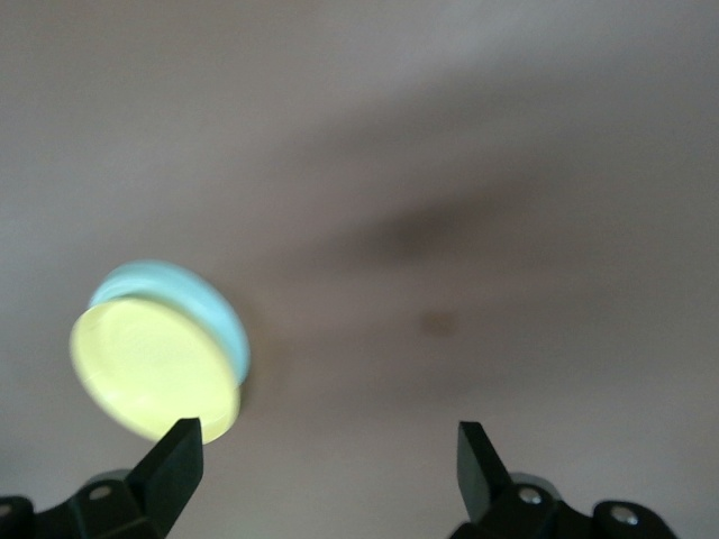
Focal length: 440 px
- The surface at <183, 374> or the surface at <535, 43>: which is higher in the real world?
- The surface at <183, 374> is higher.
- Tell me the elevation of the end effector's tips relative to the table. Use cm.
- The tips are 21.3 centimeters up.
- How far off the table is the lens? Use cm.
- The camera is at 33.0 centimeters.
